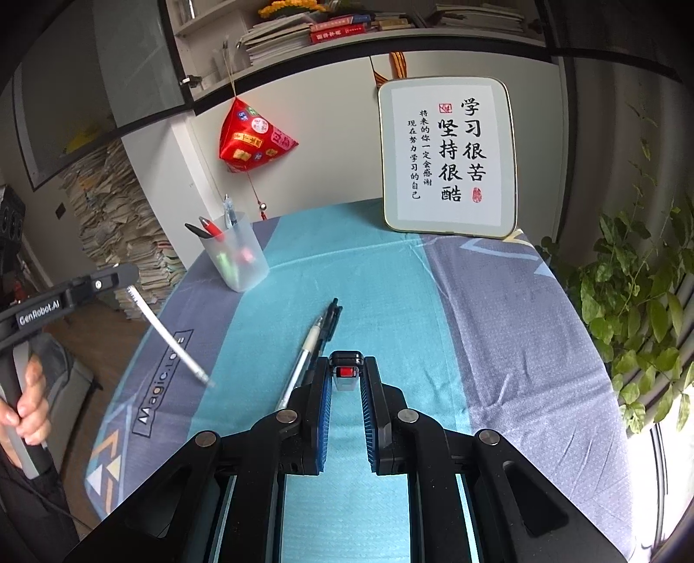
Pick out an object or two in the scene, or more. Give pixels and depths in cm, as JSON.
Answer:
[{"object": "red utility knife", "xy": [346, 373], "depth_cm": 11.9}]

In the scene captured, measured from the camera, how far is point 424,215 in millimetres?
353

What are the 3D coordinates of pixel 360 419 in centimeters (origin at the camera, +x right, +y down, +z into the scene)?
(1.2, 9.7, 19.4)

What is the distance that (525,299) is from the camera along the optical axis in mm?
237

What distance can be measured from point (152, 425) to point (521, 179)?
0.945 meters

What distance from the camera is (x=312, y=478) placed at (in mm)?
164

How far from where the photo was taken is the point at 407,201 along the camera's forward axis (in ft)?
1.173

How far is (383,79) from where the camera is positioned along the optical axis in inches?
18.16

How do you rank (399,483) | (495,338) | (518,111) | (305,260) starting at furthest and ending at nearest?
(518,111) → (305,260) → (495,338) → (399,483)

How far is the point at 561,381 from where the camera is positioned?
0.532 feet

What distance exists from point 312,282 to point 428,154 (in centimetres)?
23.8

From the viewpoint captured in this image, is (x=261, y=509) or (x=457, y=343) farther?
(x=457, y=343)

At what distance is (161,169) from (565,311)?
95.9 centimetres

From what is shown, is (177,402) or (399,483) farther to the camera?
(177,402)

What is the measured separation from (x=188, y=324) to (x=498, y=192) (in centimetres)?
46.6

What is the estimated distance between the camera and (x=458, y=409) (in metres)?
0.179

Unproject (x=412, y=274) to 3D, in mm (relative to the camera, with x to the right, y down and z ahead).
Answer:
(79, -25, 306)

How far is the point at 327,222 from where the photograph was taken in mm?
456
